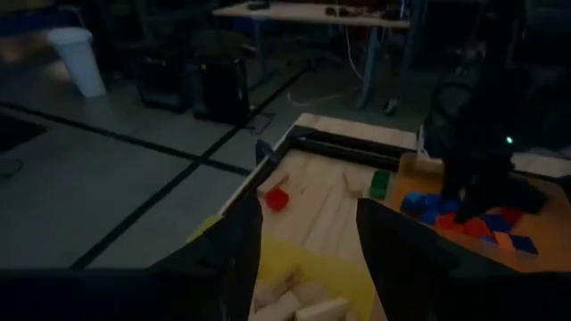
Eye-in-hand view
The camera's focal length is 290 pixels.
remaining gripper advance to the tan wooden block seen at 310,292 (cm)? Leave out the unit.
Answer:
20.8
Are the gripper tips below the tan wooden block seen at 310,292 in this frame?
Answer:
no
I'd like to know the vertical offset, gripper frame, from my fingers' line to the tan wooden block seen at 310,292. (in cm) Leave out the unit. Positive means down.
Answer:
24.1
